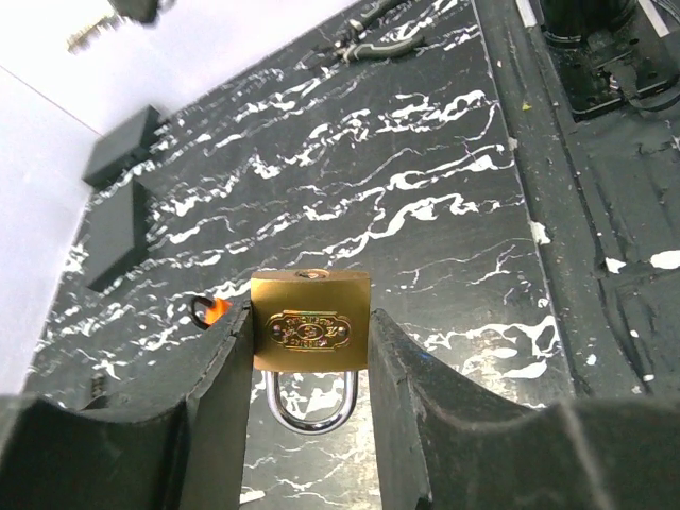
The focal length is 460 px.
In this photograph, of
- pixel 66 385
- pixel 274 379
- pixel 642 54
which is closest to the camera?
pixel 274 379

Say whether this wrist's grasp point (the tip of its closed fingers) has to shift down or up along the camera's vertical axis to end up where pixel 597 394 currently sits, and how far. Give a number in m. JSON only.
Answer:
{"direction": "down", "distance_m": 0.064}

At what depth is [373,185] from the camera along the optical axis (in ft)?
1.47

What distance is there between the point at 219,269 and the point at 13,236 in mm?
412

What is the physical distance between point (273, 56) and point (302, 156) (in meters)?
0.24

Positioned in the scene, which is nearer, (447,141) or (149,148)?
(447,141)

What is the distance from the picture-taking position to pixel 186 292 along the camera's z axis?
52.8 centimetres

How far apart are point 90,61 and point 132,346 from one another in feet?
1.64

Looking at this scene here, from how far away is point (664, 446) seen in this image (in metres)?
0.03

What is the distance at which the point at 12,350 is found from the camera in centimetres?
64.6

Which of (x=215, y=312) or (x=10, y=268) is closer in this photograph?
(x=215, y=312)

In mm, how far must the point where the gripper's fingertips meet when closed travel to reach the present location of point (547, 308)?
220

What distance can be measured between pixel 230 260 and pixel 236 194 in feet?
0.32

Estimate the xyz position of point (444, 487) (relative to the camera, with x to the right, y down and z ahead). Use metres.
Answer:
(0.013, 0.030, 0.059)

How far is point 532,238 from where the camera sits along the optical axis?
33.9 cm

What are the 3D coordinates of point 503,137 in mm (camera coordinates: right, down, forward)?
(137, -99, 394)

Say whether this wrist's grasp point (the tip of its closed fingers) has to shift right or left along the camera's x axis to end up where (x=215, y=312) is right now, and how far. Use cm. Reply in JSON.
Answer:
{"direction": "left", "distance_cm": 10.7}

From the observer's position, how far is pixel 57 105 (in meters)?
0.81

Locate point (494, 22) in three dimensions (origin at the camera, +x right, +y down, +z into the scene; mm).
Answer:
(155, -234, 469)

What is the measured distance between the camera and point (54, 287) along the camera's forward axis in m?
0.72

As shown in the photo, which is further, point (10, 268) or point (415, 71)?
point (10, 268)

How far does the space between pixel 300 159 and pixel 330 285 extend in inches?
16.27

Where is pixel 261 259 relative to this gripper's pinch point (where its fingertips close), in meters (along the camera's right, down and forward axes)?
(-0.074, -0.014, 0.336)

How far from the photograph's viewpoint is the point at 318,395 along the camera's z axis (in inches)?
14.65

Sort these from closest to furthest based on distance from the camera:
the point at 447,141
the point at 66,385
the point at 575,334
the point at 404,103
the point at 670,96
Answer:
the point at 575,334
the point at 670,96
the point at 447,141
the point at 404,103
the point at 66,385

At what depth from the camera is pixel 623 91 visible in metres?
0.34

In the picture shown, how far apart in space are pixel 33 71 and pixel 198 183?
40.5 centimetres
